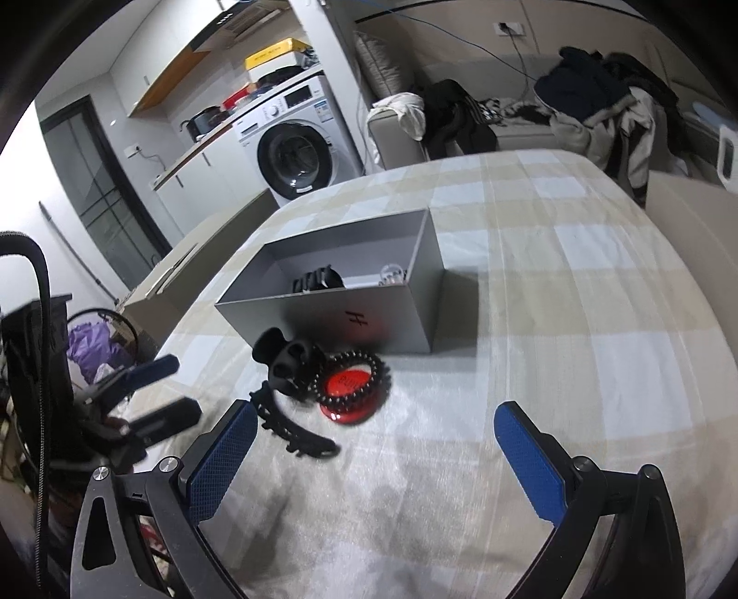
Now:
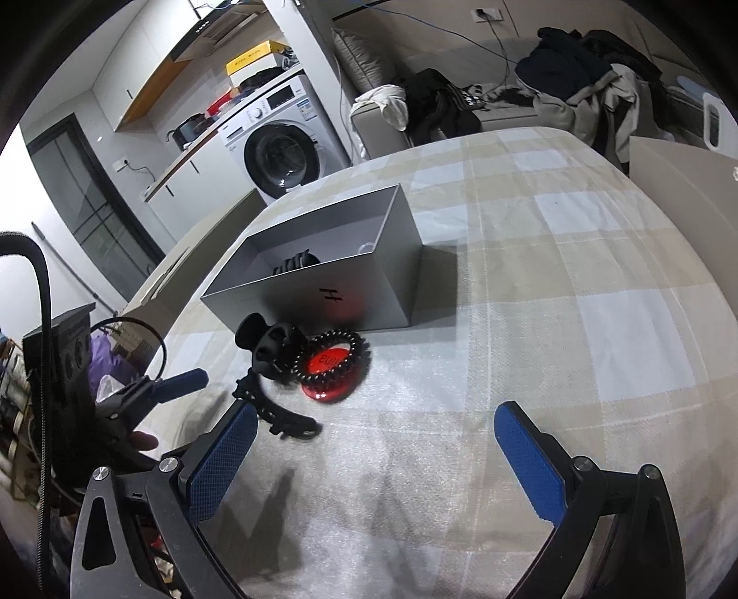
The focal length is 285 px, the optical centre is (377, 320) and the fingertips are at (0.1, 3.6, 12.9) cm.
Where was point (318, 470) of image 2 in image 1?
[335, 490]
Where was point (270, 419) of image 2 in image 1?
[285, 436]
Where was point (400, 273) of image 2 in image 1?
[424, 300]
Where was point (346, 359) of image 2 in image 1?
[367, 383]
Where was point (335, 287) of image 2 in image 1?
[362, 311]
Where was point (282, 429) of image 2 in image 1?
[298, 447]
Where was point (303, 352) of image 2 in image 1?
[322, 371]
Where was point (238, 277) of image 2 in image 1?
[254, 285]
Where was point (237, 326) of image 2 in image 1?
[255, 340]
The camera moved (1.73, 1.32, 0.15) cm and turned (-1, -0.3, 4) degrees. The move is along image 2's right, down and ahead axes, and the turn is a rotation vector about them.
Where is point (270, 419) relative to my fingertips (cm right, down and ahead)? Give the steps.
Same point in image 1: (285, 436)
Lens distortion: too large to triangulate
Depth ≈ 17.7 cm
Right of the camera ≈ -7.4 cm
Down from the camera ≈ 6.8 cm
From the fingertips = (right, down, depth) - fingertips = (-7.4, 6.8, 17.7) - (0.1, 3.6, 12.9) = (-7.5, 3.2, 4.8) cm
If I closed now, would that point be between the fingertips? no
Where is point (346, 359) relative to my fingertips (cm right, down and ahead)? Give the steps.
Same point in image 1: (367, 383)
Lens distortion: small
Without the rotation = (367, 383) rotated by (1, 0.3, -4) degrees = (373, 378)
Shift in x = 373 - 346 = 27 px
Pixels from centre = 373 - 377 = -4 px
Depth = (focal length × move right - pixels from centre × move ahead) / shift = (285 × 1.73 - (-4) × 0.15) / 27 = (493.05 - (-0.6)) / 27 = 493.65 / 27 = 18.3 cm
Right of the camera = (x - centre x) × depth / focal length = (346 - 377) × 18.3 / 285 = -2.0 cm
Down from the camera = (y - centre y) × depth / focal length = (359 - 320) × 18.3 / 285 = 2.5 cm
From the fingertips = (right, down, depth) - fingertips = (-2.0, 2.5, 18.3) - (0.1, 3.6, 12.9) = (-2.1, -1.1, 5.4) cm
If I closed now, would that point be between the fingertips? no
